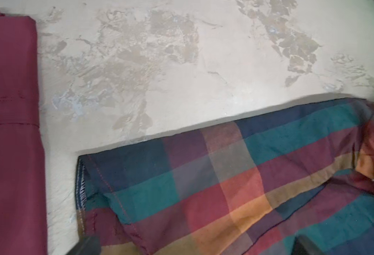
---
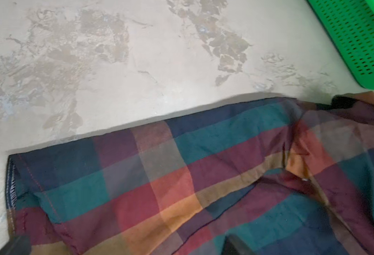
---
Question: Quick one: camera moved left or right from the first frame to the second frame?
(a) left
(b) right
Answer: (b) right

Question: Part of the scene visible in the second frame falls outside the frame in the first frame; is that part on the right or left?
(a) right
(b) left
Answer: (a) right

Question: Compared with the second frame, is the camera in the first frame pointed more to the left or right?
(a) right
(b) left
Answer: (b) left

